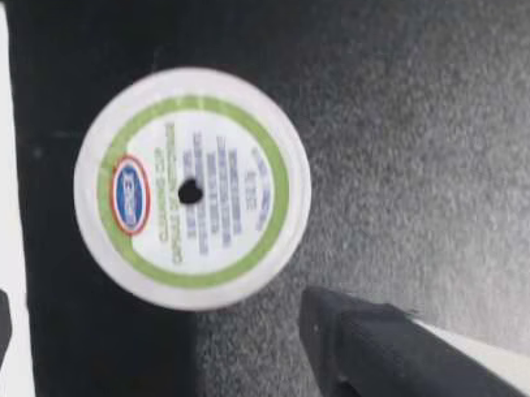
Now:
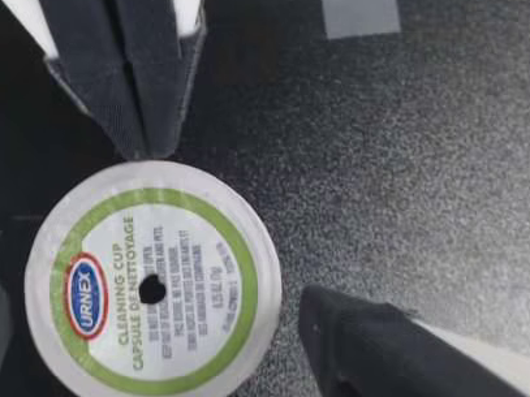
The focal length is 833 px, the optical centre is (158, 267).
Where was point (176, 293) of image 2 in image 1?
[213, 195]
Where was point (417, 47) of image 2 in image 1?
out of view
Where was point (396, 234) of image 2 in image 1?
[414, 158]
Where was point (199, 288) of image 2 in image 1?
[234, 190]
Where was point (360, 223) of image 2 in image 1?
[380, 146]
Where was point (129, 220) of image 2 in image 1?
[171, 126]
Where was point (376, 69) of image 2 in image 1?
[400, 1]
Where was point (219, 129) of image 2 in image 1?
[249, 55]
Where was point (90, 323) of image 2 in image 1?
[133, 221]
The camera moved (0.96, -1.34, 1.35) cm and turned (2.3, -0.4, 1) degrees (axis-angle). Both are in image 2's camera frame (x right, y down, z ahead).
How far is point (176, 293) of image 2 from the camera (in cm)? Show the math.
Same point in image 1: (213, 195)
Lens distortion: small
Without the rotation = (213, 195) rotated by (-2.3, 0.4, -1) degrees = (218, 228)
Parallax in y = 228 - 293 = -65 px
Pixels from centre = 228 - 267 = -39 px
Depth = (focal length · move down - pixels from centre · move ahead) / parallax = (833 · (-1.34) - (-39) · 1.35) / (-65) = (-1116.22 - (-52.65)) / (-65) = -1063.57 / (-65) = 16.4 cm
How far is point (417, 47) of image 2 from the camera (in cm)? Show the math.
Same point in image 1: out of view, so can't triangulate
Depth ≈ 21.0 cm
